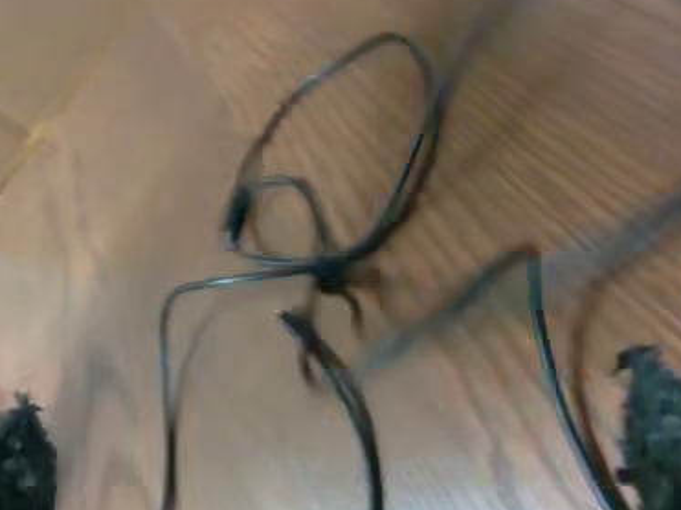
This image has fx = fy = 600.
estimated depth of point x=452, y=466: 25 cm.
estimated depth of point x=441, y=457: 25 cm.
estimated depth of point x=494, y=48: 32 cm.
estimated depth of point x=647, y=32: 27 cm.
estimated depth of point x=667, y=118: 25 cm.
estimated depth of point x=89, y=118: 72 cm.
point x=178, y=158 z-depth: 52 cm.
